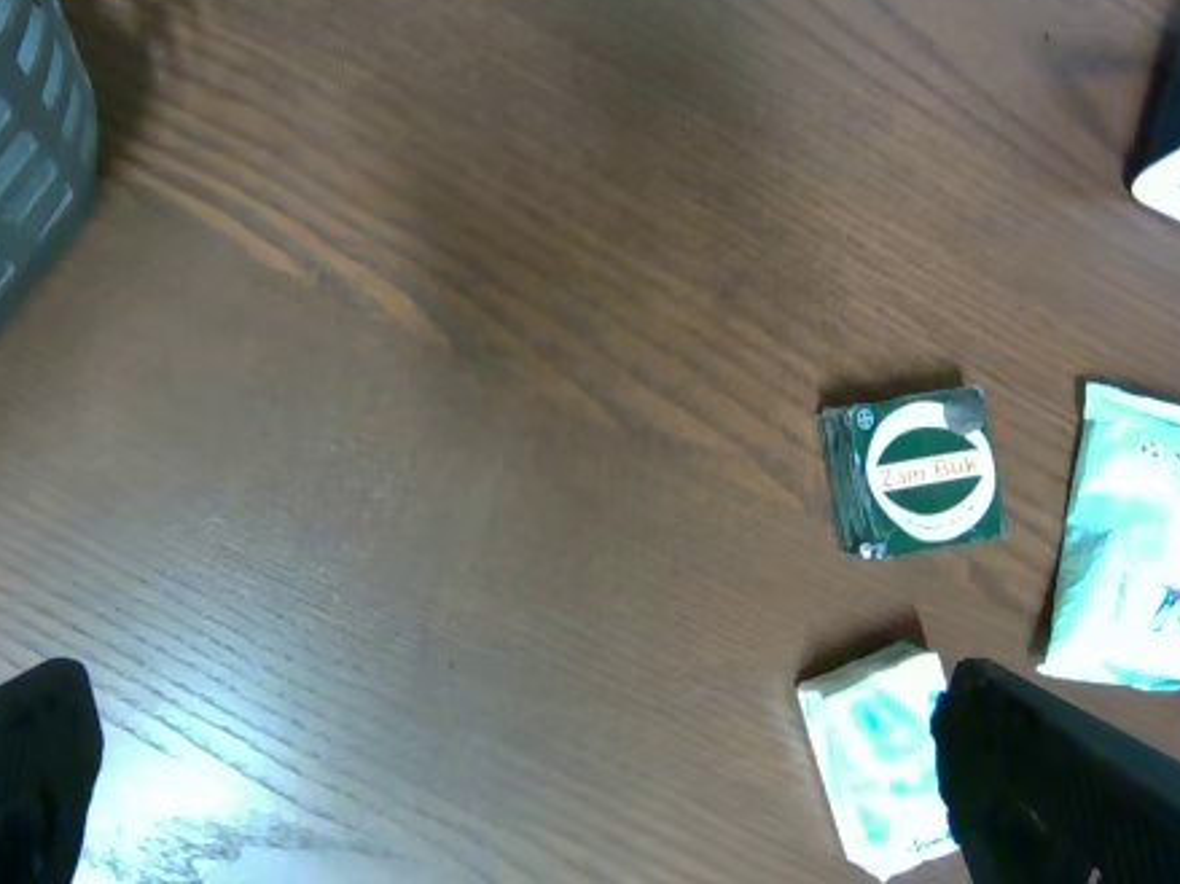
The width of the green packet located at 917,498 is 0.063 metres.
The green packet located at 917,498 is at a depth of 0.343 metres.
